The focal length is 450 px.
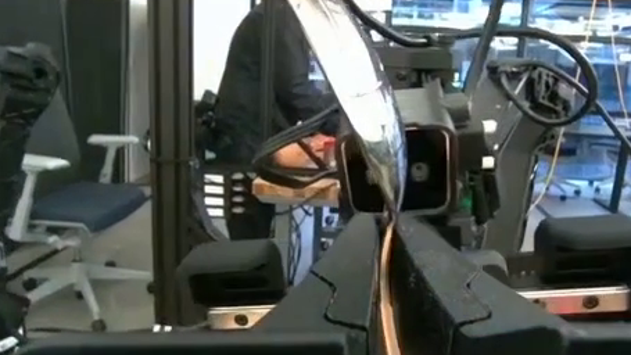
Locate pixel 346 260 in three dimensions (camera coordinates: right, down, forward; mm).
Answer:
(5, 14, 80)

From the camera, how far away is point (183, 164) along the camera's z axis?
477 millimetres

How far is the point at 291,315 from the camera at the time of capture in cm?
6.3

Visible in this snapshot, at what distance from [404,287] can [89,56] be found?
3545mm

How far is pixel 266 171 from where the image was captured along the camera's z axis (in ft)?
5.414

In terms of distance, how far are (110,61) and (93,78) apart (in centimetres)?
16.2

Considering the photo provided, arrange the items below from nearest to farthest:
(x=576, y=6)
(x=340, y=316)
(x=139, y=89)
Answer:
1. (x=340, y=316)
2. (x=139, y=89)
3. (x=576, y=6)

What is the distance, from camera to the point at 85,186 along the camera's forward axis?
8.100 ft

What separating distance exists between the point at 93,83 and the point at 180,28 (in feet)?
10.237

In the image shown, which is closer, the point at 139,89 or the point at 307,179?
the point at 307,179

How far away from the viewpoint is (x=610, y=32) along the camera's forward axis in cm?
399.4

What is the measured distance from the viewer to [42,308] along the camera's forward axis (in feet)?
7.380

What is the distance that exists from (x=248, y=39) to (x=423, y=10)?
3.209 m

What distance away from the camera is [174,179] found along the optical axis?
0.480m

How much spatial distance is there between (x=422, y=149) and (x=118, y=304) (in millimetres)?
2415

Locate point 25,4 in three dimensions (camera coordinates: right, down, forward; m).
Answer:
(-1.747, -1.045, 2.796)

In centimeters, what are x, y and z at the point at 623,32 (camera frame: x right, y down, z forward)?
(289.8, -136.2, 397.6)

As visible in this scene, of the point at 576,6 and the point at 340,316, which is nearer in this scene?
the point at 340,316

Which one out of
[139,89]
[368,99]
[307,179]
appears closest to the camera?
[368,99]

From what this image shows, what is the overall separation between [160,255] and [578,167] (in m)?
4.856

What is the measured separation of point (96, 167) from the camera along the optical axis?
2.742m

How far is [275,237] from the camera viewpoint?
5.234ft

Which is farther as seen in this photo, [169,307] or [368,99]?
[169,307]
